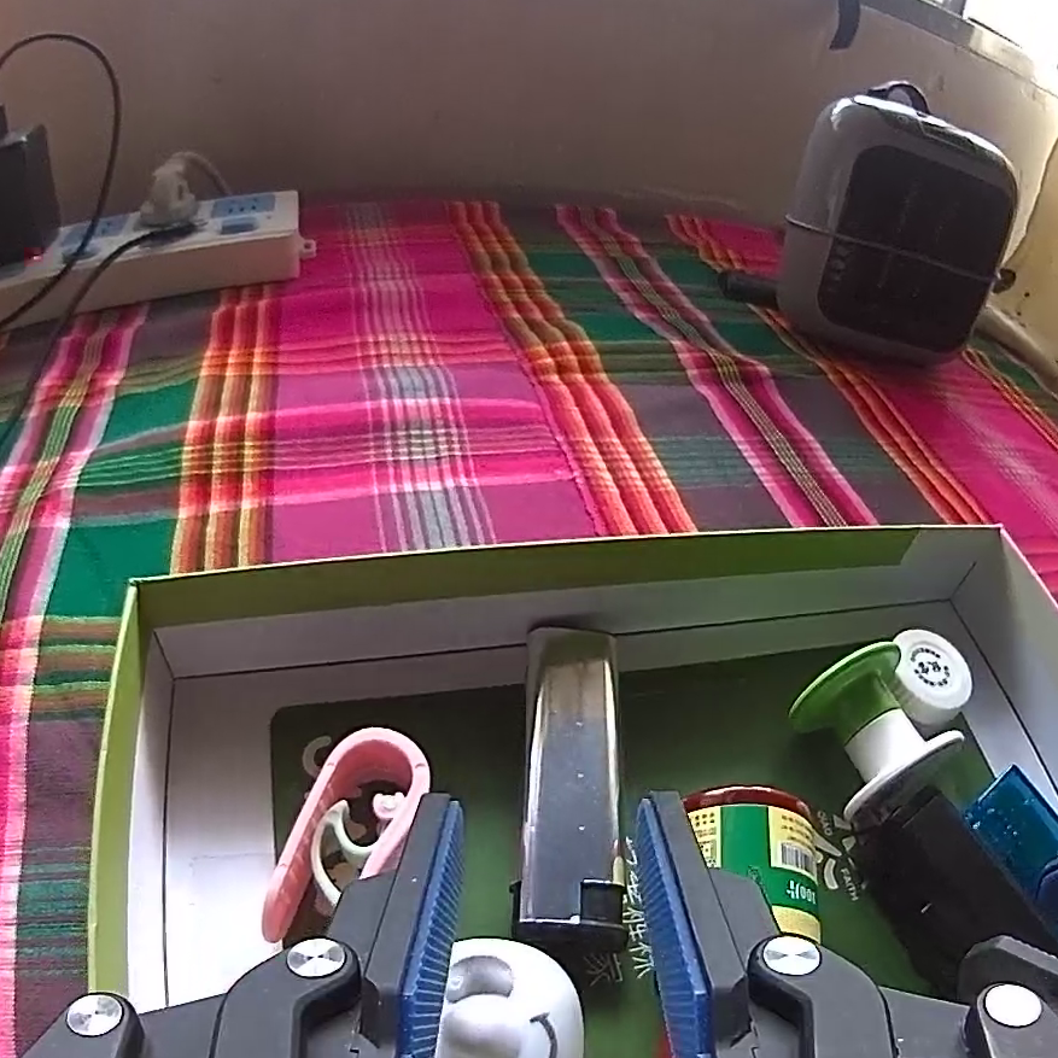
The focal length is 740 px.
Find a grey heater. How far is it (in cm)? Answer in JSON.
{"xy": [901, 226], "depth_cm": 28.9}
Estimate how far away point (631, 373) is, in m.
0.294
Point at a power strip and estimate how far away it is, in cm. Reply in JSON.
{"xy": [75, 268], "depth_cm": 27.1}
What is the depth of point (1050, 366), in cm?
41.3
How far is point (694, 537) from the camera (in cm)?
17.5
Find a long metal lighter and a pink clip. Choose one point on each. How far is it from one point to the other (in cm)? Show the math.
Long metal lighter: at (571, 769), depth ≈ 15.7 cm
Pink clip: at (345, 830), depth ≈ 13.9 cm
Offset in the image plane ≈ 4.6 cm
Depth offset = 15.7 - 13.9 = 1.8 cm
Straight-line distance = √(offset in the image plane² + depth offset²) = √(4.6² + 1.8²) = 4.9 cm
